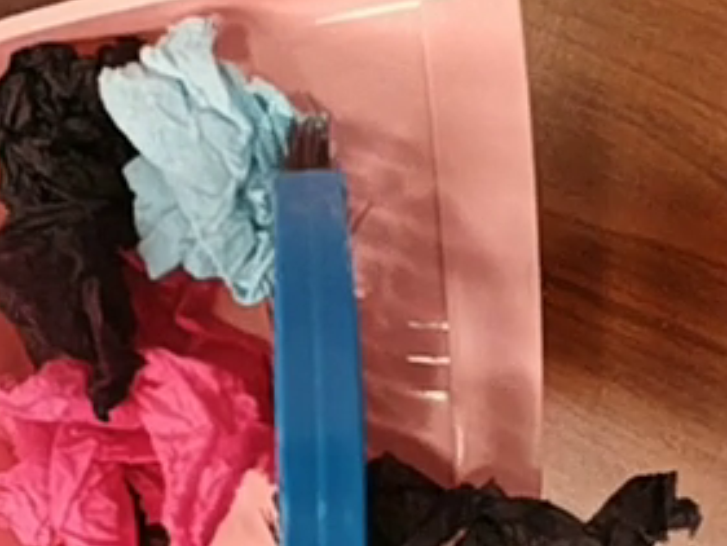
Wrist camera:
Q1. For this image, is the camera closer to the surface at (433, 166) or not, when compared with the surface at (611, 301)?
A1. Yes

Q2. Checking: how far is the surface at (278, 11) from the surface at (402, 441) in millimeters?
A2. 76 mm

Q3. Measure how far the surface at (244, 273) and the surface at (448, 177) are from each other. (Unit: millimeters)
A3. 36 mm

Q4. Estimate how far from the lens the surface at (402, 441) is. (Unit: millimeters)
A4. 150 mm

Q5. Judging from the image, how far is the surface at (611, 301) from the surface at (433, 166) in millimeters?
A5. 128 mm

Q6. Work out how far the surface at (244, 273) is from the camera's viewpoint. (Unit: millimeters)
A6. 141 mm

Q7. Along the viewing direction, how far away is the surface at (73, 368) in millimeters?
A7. 160 mm

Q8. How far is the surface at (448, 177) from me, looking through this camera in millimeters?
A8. 134 mm

